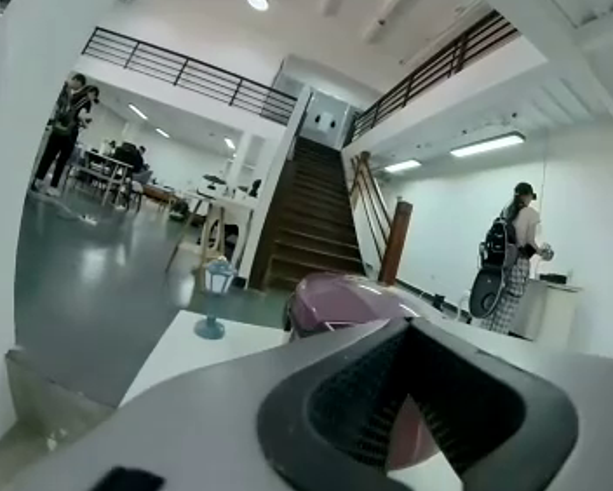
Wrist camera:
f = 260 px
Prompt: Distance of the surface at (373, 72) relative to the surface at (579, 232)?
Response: About 696 centimetres.

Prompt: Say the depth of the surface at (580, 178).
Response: The depth is 164 centimetres.

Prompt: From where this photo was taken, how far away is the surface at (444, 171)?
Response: The surface at (444, 171) sits about 400 centimetres away.

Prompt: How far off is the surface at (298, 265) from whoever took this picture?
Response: It's about 317 centimetres away.

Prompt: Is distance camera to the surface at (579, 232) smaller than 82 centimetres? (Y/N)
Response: N.

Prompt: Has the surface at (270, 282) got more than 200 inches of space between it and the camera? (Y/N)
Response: N.

